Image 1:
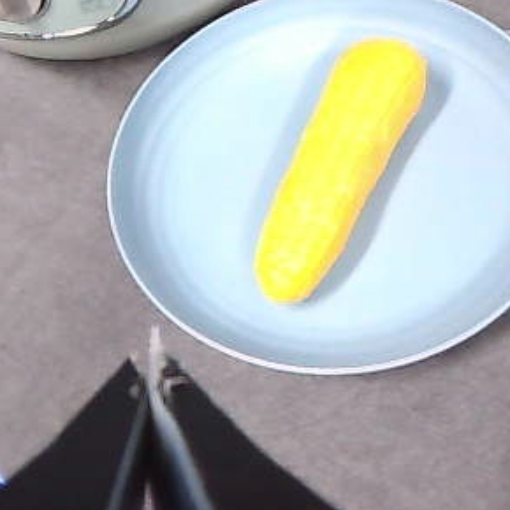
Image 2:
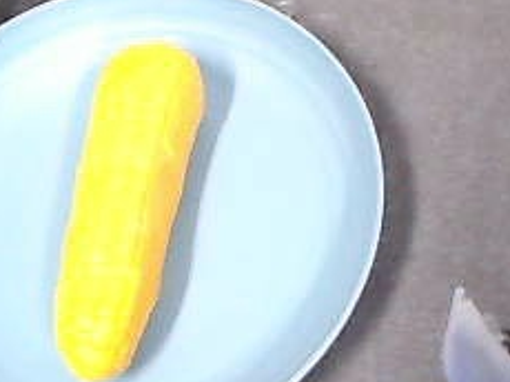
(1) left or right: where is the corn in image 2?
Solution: left
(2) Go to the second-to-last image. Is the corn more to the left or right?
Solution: right
